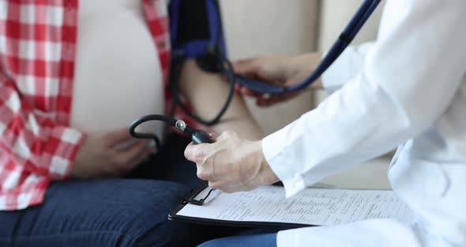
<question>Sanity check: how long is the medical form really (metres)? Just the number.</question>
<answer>0.270</answer>
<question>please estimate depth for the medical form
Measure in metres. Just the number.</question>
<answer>0.901</answer>
